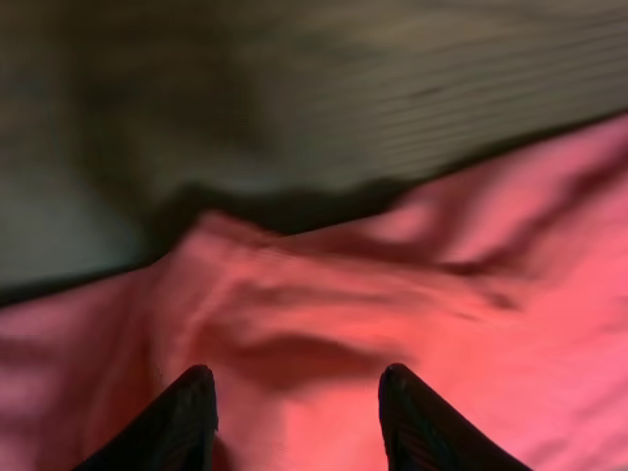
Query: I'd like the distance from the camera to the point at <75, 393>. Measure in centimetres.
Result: 14.5
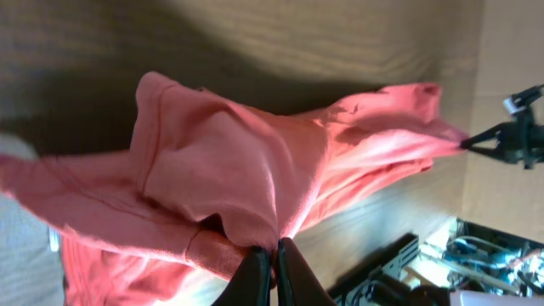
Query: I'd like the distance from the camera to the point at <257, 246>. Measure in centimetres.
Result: 8.4
